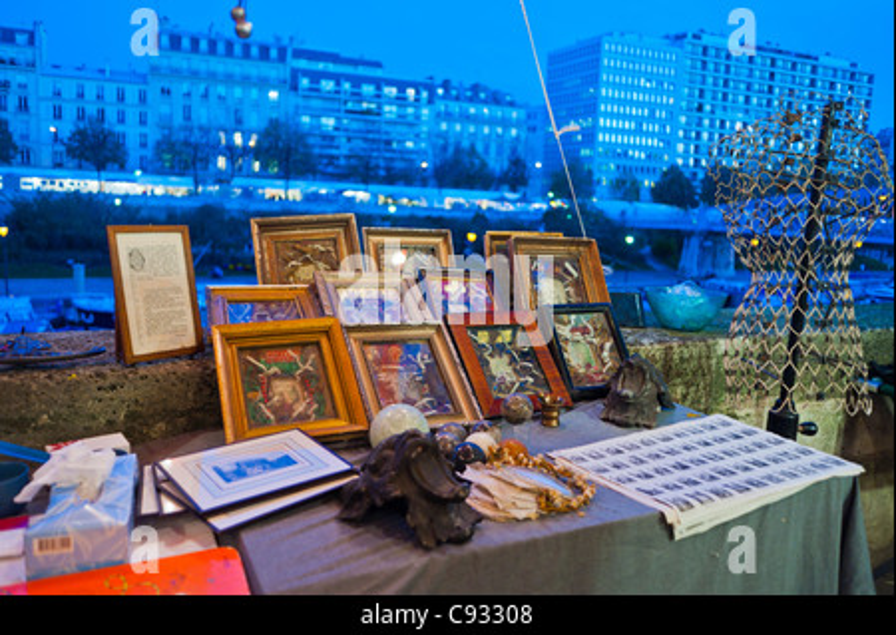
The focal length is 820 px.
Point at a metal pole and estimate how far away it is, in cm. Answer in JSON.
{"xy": [803, 281], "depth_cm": 206.8}
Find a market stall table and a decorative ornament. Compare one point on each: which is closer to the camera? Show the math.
Market stall table: at (568, 540), depth ≈ 139.8 cm
Decorative ornament: at (397, 423), depth ≈ 166.3 cm
Depths: 139.8 < 166.3
Answer: market stall table
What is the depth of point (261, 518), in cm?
139.3
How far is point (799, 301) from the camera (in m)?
2.106
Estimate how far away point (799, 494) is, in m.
1.642
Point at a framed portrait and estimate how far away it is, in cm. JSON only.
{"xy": [287, 379], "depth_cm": 175.4}
